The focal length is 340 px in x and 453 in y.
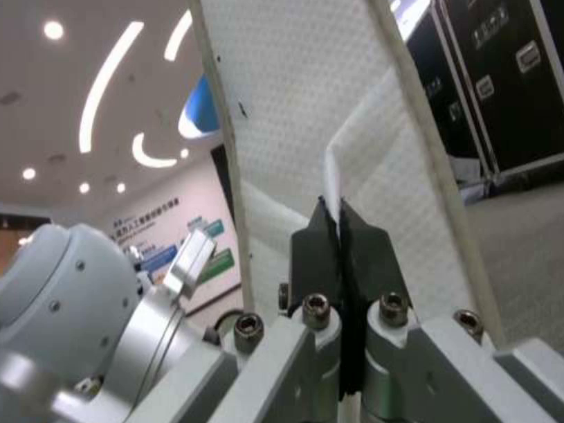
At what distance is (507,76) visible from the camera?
2367 millimetres

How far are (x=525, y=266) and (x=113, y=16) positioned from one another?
4254mm

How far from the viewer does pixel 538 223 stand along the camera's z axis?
1684 mm

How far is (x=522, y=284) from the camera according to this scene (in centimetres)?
124.4

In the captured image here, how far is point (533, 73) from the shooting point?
7.086ft

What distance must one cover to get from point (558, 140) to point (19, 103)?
17.660 feet

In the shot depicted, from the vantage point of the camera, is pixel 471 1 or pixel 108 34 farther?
pixel 108 34

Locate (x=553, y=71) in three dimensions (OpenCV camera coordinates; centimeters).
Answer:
(174.0, -67.3, 202.6)

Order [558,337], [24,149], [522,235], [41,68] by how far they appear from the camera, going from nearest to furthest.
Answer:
[558,337] < [522,235] < [41,68] < [24,149]

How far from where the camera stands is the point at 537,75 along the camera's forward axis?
7.008 ft

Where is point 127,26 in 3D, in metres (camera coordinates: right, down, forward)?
(-1.819, -1.636, 4.066)

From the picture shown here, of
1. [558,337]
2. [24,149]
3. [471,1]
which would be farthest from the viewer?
[24,149]

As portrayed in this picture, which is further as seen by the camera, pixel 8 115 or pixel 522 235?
pixel 8 115

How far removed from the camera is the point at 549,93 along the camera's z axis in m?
2.068

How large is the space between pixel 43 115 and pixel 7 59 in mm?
889

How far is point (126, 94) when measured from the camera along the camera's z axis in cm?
491.6

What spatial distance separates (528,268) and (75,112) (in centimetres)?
527.4

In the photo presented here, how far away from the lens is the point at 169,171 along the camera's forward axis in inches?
254.81

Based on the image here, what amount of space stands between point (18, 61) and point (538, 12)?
478.6 centimetres

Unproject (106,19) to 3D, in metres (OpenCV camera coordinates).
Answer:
(-1.949, -1.603, 3.851)

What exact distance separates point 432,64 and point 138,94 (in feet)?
13.146

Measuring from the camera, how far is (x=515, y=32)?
7.352 ft
